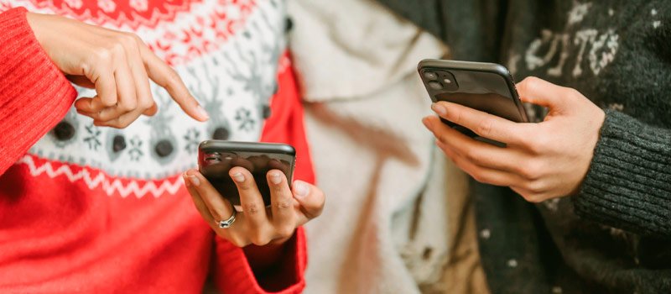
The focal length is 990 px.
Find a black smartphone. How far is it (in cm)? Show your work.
Position in the image: (473, 89)
Endpoints: (417, 67), (526, 112)
Size in pixels = √((526 - 417)² + (112 - 67)²) = 118 px
Real size ≈ 9.5 cm
Depth = focal length × real size / size in pixels = 990 × 9.5 / 118 = 79.7 cm
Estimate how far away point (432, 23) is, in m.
1.028
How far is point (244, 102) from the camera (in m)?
0.941
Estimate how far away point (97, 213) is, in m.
0.865
